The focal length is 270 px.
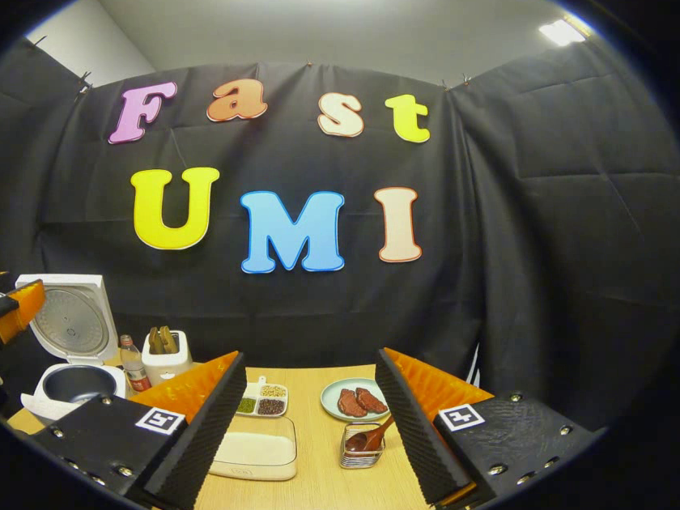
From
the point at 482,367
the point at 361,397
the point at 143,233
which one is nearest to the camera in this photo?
the point at 361,397

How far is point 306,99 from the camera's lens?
2.782 ft

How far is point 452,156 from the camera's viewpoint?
1.024 meters

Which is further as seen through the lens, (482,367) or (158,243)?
(482,367)

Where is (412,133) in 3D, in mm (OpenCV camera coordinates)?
(325, -581, 980)

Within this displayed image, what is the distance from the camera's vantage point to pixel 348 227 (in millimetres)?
892

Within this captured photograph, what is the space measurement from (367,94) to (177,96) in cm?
79.7

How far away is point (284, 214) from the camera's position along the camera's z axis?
83.1 cm

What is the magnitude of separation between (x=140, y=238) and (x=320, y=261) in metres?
0.636

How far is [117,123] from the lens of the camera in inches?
24.51

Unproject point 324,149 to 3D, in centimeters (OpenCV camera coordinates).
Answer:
(-4.8, -42.7, 86.6)

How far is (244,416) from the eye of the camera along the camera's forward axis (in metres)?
0.488

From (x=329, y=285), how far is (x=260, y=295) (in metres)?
0.233

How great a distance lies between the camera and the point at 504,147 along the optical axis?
81.7 centimetres

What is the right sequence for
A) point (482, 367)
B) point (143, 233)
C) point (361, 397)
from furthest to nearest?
point (482, 367) > point (143, 233) > point (361, 397)

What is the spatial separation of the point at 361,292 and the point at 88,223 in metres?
1.067

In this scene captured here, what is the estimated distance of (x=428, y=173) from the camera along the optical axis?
0.983m

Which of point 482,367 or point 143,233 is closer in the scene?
point 143,233

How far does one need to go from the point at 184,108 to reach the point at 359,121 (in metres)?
0.692

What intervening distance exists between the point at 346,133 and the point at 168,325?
1.028 m

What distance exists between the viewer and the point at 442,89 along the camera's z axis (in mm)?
1045

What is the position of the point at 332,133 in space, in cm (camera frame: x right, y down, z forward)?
(-1.8, -51.3, 88.0)
